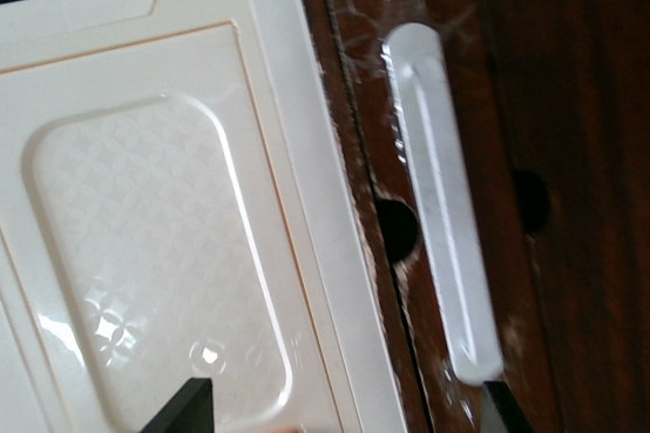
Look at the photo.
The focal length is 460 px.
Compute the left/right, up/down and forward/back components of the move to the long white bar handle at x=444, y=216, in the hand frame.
Right by 4.9 cm, up by 3.8 cm and forward by 9.1 cm
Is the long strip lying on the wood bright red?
No, it's whitish-grey.
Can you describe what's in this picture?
A glossy cream-coloured panel with a raised, rounded frame sits beside dark brown wood that has round holes and a long pale strip on it, with dark gripper tips at the bottom edge.
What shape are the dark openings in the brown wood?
Round
